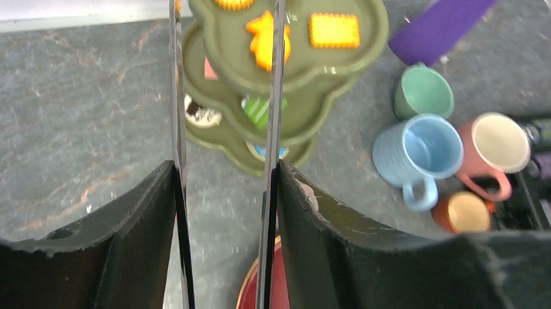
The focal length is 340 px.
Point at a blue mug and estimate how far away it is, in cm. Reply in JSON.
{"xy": [417, 146], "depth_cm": 55.3}
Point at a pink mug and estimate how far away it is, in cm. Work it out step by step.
Location: (494, 139)
Edge pixels: (469, 188), (508, 117)
Span in pixels = sqrt((508 - 469)^2 + (188 - 117)^2) = 81 px
Real span: about 11.8 cm
Depth = focal length * real span / span in pixels = 340 * 11.8 / 81 = 49.5 cm
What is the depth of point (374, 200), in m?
0.531
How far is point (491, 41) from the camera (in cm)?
63.8
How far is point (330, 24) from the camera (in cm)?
32.2
